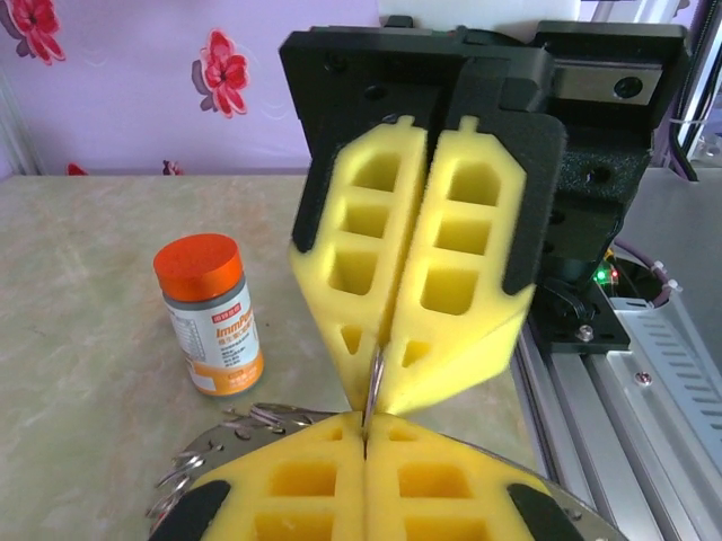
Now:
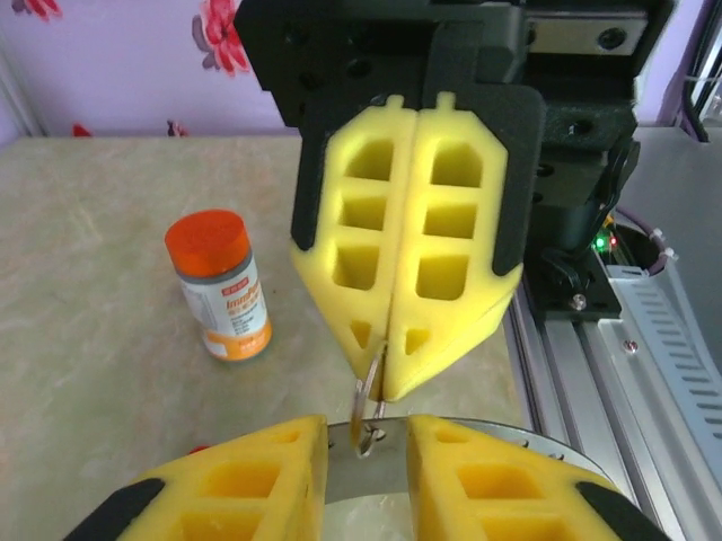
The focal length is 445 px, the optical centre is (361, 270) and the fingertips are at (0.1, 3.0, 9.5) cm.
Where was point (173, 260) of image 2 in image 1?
[161, 286]
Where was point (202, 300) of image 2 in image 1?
[190, 327]
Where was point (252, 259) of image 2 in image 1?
[245, 286]
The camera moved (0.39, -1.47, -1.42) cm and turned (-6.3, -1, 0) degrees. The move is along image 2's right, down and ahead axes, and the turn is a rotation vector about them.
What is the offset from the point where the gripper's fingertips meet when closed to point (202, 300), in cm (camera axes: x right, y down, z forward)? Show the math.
Match in image 1: (190, 327)
Lens distortion: small
Without the rotation = (190, 327) rotated by (6.3, 1, 0) degrees = (200, 278)
Shift in y = 278 - 300 = -22 px
Pixels from centre = 278 - 270 = 8 px
Depth = (focal length * move down - pixels from centre * move ahead) / shift = (445 * (-1.47) - 8 * (-1.42)) / (-22) = (-654.15 - (-11.36)) / (-22) = -642.79 / (-22) = 29.2 cm
Right of the camera = (x - centre x) * depth / focal length = (202 - 361) * 29.2 / 445 = -10.4 cm
Down from the camera = (y - centre y) * depth / focal length = (300 - 270) * 29.2 / 445 = 2.0 cm
From the fingertips = (right, down, depth) - fingertips = (-10.4, 2.0, 29.2) - (0.1, 3.0, 9.5) = (-10.5, -1.0, 19.7) cm
Between the fingers? no
